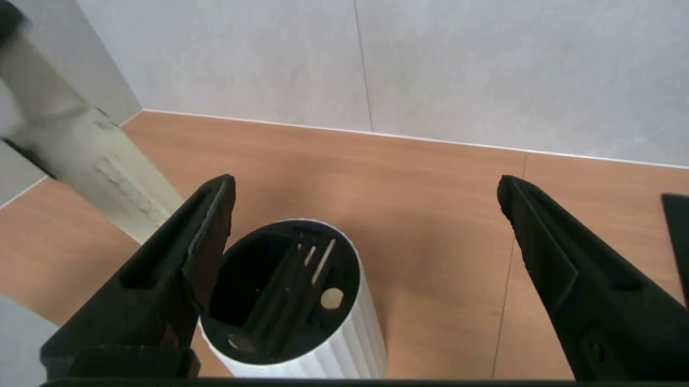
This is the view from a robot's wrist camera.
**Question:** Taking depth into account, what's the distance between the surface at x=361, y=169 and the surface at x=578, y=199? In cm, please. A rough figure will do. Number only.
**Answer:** 39

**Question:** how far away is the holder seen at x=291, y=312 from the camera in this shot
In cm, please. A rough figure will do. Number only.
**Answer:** 30

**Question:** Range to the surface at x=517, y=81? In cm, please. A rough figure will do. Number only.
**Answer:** 58

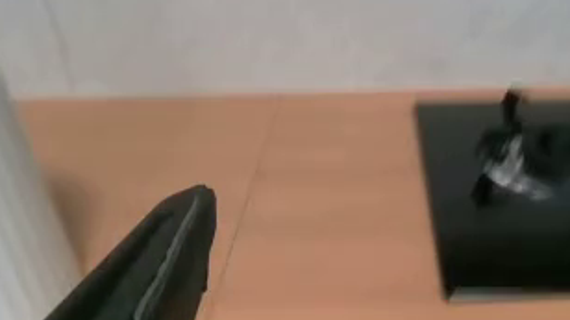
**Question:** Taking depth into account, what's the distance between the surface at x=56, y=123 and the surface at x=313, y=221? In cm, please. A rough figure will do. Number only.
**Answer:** 44

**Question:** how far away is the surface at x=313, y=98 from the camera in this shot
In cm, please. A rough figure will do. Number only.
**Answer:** 89

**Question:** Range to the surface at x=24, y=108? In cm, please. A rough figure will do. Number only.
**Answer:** 95

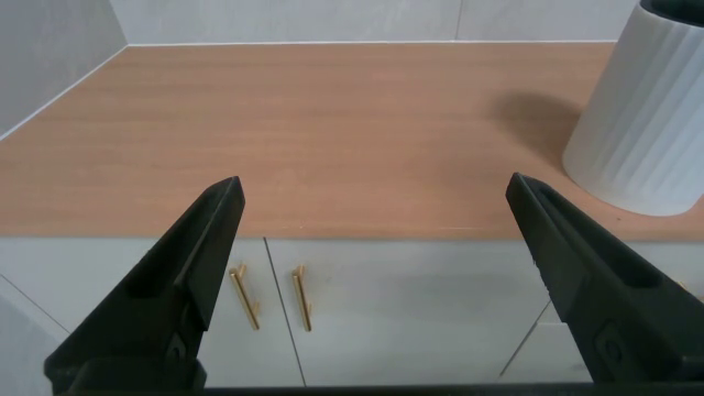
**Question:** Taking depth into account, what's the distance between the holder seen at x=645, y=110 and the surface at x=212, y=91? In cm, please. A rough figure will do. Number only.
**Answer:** 64

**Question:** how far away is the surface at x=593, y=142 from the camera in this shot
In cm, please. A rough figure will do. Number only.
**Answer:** 42

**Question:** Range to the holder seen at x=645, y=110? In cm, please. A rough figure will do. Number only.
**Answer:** 36

